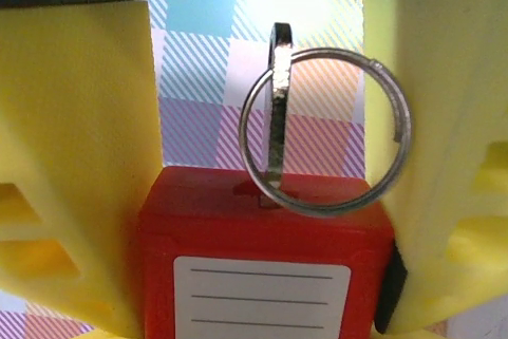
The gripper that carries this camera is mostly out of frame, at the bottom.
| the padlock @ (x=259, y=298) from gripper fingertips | 35 mm. |
